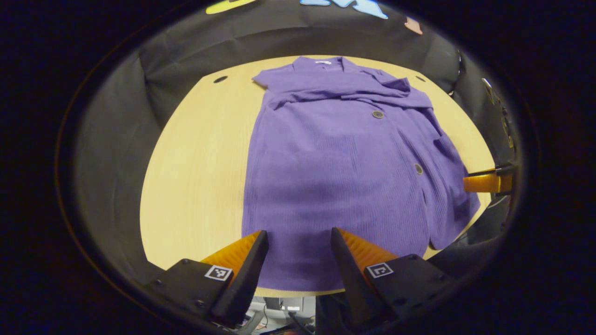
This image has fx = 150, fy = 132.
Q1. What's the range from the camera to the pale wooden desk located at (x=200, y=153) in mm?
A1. 241 mm

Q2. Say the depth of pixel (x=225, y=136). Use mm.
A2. 256 mm

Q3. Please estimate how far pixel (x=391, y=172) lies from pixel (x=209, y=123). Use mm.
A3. 378 mm

